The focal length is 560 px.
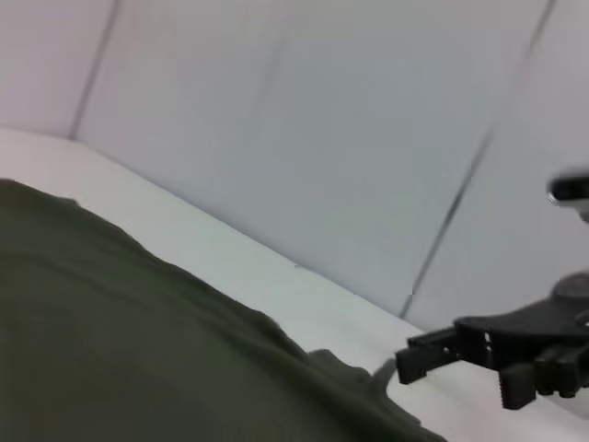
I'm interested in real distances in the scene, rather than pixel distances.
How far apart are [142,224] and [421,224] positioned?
16.23 inches

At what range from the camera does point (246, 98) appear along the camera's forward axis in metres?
1.000

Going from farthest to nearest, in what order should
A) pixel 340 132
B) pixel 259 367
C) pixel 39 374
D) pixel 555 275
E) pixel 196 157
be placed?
pixel 196 157 > pixel 340 132 > pixel 555 275 > pixel 259 367 > pixel 39 374

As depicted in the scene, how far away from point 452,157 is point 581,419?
38.9cm

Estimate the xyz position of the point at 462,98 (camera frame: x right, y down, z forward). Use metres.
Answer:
(0.255, -0.186, 0.825)

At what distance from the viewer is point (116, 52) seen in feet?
3.711

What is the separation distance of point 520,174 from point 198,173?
0.556 meters

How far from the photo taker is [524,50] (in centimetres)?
78.9

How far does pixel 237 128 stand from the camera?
1008 millimetres

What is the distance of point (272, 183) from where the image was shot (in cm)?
97.3

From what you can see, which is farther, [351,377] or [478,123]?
[478,123]

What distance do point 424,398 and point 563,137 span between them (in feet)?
1.366

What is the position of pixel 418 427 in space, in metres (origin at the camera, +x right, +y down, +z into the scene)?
(0.113, 0.176, 0.491)

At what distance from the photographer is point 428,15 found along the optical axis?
85.1 cm

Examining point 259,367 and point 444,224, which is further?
point 444,224

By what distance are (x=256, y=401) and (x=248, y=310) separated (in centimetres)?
15.3

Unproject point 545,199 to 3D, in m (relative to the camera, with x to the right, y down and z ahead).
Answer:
(0.352, -0.035, 0.774)

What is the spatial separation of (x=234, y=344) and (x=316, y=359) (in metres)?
0.082

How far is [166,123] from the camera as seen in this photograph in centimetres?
108.0

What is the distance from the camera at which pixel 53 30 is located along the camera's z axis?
1.041 meters

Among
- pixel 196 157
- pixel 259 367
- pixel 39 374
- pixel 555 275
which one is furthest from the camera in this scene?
pixel 196 157

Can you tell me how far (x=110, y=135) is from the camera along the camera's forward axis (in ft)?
3.739
